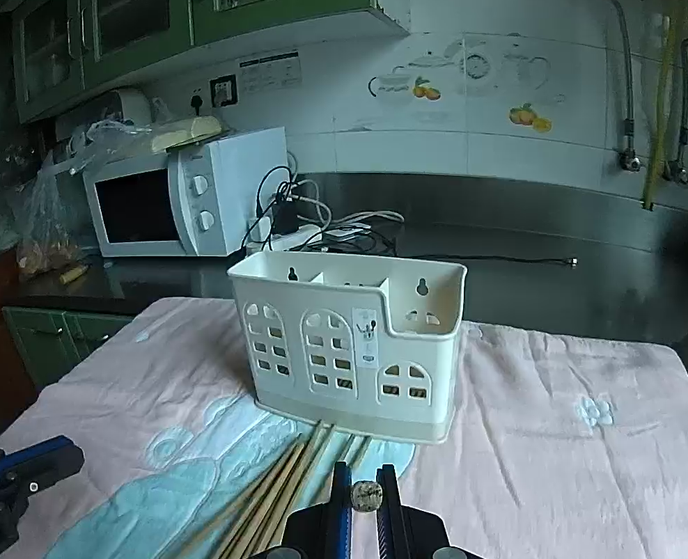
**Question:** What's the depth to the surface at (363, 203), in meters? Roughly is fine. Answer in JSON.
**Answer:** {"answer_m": 1.10}

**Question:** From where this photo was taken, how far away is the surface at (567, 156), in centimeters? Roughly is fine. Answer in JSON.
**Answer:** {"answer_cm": 89}

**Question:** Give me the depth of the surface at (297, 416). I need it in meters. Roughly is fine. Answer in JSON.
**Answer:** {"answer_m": 0.39}

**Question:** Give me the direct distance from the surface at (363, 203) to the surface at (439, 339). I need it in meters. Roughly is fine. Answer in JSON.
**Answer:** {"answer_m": 0.82}

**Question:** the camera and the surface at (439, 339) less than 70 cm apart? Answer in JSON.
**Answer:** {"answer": true}

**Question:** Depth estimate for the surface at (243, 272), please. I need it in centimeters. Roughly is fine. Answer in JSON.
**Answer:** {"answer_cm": 39}

